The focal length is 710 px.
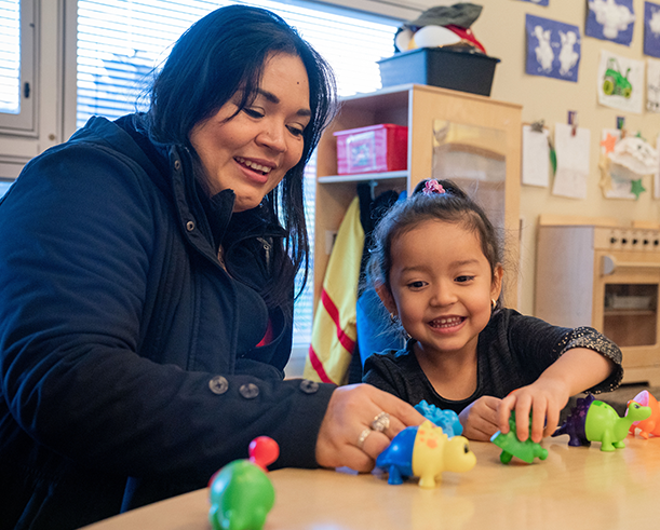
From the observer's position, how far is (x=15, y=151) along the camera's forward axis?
93.1 inches

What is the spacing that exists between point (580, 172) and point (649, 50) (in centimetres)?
91

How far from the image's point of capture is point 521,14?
11.1ft

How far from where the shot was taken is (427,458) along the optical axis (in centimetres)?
66

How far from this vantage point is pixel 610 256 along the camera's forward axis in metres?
2.96

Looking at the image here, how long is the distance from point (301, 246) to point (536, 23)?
2643 millimetres

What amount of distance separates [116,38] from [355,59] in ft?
3.43

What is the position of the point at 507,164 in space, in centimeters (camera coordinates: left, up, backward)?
(-69, 39, -275)

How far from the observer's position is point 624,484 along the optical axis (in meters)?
0.70

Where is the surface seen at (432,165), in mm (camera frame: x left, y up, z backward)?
(-361, 350, -2501)

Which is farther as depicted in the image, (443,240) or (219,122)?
(443,240)

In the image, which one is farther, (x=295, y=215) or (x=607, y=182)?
(x=607, y=182)

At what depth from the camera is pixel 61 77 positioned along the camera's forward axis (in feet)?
8.02

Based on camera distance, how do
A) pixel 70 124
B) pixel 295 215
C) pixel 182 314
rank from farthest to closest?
pixel 70 124 > pixel 295 215 > pixel 182 314

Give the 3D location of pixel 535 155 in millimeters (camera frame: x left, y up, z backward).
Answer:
(-990, 526, -3420)

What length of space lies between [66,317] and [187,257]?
24 cm

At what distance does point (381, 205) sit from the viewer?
2.42 metres

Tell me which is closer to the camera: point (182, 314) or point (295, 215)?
point (182, 314)

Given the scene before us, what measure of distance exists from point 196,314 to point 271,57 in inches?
15.7

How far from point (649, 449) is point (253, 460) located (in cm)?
53

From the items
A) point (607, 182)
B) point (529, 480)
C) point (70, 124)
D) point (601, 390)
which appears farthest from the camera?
point (607, 182)

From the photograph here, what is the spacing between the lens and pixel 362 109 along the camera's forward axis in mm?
2895

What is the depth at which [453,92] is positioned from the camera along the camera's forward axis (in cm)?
255
